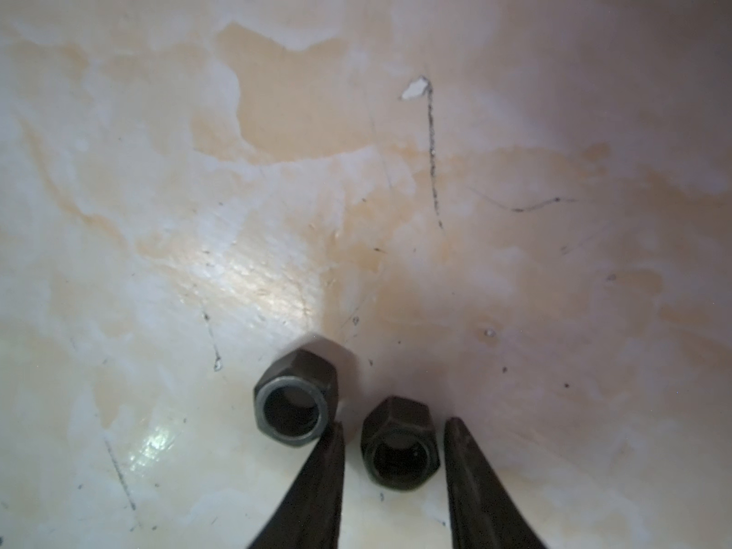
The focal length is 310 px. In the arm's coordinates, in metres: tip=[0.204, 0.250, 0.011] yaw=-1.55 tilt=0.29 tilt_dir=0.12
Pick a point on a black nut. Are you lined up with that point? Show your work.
Black nut: pixel (400, 449)
Spot straight below the gripper: (390, 437)
Error right in the image ≈ 0.003 m
Error up in the image ≈ -0.003 m
Image right, in the arm's axes = (cos(yaw), sin(yaw)) = (cos(-1.55), sin(-1.55)) = (0.021, -1.000)
Image up, in the arm's axes = (-sin(yaw), cos(yaw)) = (1.000, 0.021)
Move = error right × image right + error up × image up = 0.003 × (0.021, -1.000) + (-0.003) × (1.000, 0.021) = (-0.003, -0.003) m
Target = tip + move = (0.204, 0.250) + (-0.003, -0.003) = (0.201, 0.247) m
Length of the move = √((-0.003)² + (-0.003)²) = 0.004 m
Lined up (within 0.02 m)? 0.004 < 0.02, so yes
